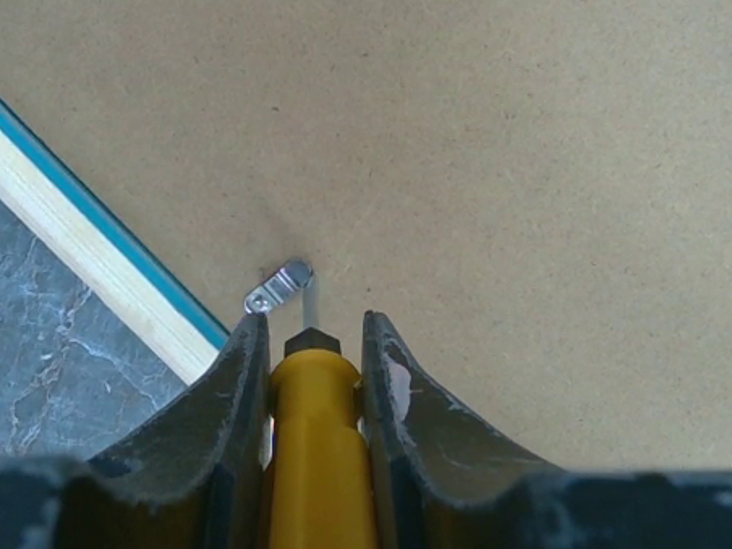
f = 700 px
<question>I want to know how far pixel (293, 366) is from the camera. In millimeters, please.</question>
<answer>110 millimeters</answer>
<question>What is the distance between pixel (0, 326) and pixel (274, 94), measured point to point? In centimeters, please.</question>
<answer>11.8 centimeters</answer>
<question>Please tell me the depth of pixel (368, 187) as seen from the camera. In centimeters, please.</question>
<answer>18.8 centimeters</answer>
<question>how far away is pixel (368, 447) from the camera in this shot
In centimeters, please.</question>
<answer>8.8 centimeters</answer>
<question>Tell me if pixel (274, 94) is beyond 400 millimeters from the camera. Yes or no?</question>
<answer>no</answer>
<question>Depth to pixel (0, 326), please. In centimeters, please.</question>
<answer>21.8 centimeters</answer>
